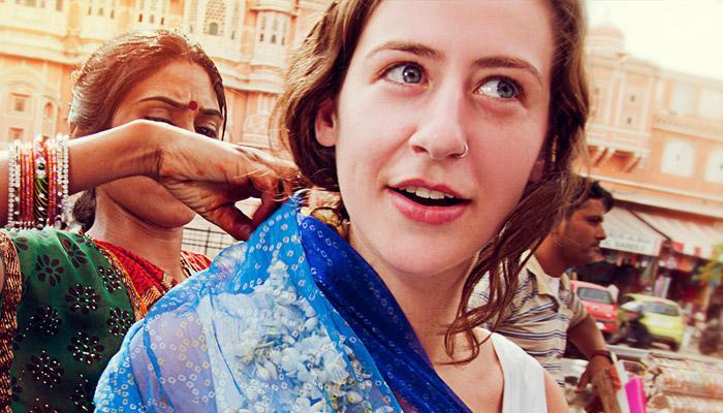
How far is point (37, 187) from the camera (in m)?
0.941
